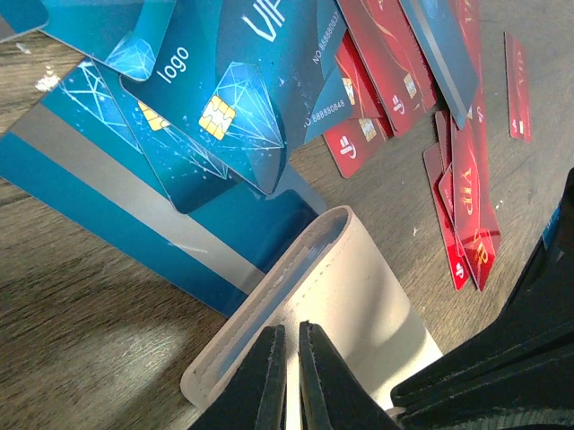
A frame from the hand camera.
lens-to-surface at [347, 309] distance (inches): 4.5
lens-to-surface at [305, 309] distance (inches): 4.1
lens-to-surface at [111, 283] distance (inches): 3.3
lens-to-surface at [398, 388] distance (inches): 3.9
